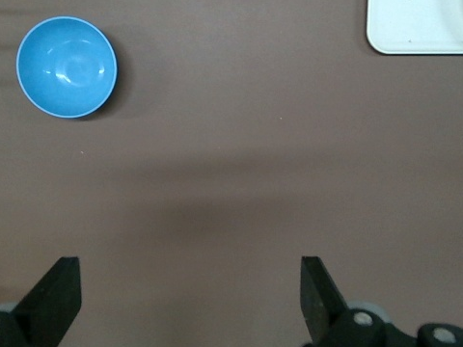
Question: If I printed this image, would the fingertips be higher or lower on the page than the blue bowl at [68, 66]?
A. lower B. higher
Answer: A.

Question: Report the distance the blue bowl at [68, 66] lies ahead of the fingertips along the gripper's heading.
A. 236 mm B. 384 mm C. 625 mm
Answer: B.

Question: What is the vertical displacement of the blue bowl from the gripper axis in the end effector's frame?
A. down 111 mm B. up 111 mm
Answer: B.

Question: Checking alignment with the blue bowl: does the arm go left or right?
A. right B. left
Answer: B.

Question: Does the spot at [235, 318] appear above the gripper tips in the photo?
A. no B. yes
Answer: A.

